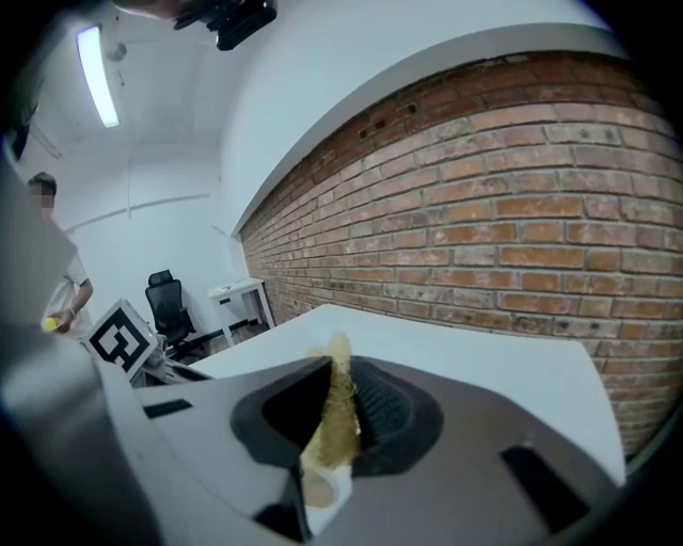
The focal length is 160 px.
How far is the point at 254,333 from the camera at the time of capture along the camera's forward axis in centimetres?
201.7

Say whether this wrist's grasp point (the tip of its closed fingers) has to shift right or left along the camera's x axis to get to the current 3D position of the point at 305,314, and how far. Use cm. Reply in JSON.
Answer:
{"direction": "left", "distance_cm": 13.2}

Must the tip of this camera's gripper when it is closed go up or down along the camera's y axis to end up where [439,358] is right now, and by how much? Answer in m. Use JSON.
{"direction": "down", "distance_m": 0.110}

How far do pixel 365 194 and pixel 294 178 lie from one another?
1.725ft

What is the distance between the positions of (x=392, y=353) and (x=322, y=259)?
59.0 centimetres

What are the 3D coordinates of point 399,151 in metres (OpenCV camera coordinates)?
(0.176, -0.379, 0.411)

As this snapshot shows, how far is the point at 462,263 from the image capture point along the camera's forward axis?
37.7 cm

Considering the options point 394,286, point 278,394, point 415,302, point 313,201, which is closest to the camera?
point 278,394

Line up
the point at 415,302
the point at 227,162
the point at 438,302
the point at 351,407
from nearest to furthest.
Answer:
1. the point at 351,407
2. the point at 438,302
3. the point at 415,302
4. the point at 227,162

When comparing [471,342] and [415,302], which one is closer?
[471,342]

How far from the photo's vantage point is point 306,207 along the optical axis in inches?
31.56

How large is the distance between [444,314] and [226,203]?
7.973ft

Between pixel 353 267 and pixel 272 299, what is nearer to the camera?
pixel 353 267

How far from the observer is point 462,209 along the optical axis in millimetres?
344

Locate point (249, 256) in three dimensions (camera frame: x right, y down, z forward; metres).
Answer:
(-1.207, -0.237, 1.906)

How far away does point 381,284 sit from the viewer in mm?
590

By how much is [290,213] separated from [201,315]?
216.3 centimetres

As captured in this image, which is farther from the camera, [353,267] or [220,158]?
[220,158]

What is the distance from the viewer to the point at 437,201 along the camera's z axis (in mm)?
385

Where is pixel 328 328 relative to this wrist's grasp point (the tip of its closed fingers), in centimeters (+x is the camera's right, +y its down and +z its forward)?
(-3.6, 10.9, 35.9)

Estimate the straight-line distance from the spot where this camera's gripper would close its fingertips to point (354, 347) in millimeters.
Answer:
281

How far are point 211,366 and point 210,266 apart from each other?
2236 millimetres

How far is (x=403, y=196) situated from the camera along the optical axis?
0.45 m

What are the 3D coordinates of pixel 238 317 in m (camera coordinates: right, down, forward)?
(-1.618, 0.661, 2.212)

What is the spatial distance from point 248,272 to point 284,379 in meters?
2.51

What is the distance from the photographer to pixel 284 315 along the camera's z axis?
4.736 ft

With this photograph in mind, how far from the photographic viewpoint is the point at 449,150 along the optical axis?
316mm
